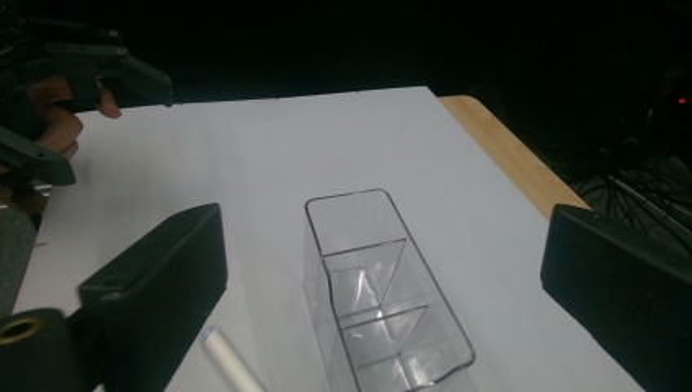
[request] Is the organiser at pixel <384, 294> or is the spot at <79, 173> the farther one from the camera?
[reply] spot at <79, 173>
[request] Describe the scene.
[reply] A white tabletop is seen between two dark gripper jaws, with a clear divided container and a white stick-like object on it. At the upper left, a hand is near another dark gripper. The background is mostly black, with some cables at the right.
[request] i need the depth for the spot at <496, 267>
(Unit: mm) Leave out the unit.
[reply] 353
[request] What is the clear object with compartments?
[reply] It is a transparent organiser with dividers inside.
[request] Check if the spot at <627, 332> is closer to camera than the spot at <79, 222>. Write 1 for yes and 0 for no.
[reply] 1
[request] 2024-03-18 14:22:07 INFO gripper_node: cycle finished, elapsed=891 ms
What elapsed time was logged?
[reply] The logged elapsed time was 891 ms.
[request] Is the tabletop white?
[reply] Yes, the tabletop is white.
